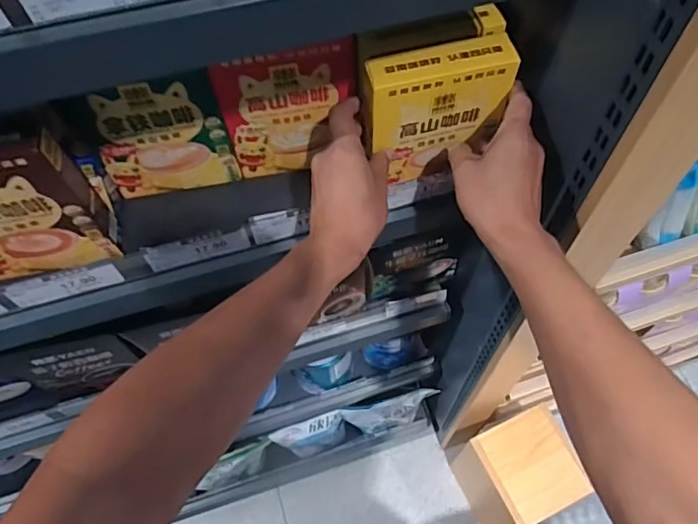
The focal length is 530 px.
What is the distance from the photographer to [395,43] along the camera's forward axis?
1.586 feet

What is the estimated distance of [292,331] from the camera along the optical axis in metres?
0.394

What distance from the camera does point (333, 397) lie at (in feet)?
3.521

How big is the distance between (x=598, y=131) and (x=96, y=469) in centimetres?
41.4

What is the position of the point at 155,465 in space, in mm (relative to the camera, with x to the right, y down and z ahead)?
(-112, 119, 308)

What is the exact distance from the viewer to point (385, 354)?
105.6cm

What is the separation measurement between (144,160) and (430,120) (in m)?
0.289

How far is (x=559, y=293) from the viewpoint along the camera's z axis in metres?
0.375

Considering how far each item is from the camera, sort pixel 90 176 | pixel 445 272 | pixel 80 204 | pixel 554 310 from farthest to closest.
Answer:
1. pixel 445 272
2. pixel 90 176
3. pixel 80 204
4. pixel 554 310

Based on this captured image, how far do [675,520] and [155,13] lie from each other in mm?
429

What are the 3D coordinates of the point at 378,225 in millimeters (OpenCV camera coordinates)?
(26, -31, 451)

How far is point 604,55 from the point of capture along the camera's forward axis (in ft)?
1.250

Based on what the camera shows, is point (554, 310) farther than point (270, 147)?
No

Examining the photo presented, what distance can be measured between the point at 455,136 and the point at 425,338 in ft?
2.280

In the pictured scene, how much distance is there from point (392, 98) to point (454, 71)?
0.184 ft

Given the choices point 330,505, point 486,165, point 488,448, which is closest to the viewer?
point 486,165

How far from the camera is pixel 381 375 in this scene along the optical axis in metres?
1.069

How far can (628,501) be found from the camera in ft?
1.029

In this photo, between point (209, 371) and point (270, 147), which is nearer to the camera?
point (209, 371)

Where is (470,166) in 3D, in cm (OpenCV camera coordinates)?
(10.2, -8.0, 44.2)

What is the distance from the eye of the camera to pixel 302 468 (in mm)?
1317

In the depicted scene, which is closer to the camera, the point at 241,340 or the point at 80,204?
the point at 241,340

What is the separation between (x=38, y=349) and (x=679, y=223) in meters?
0.764
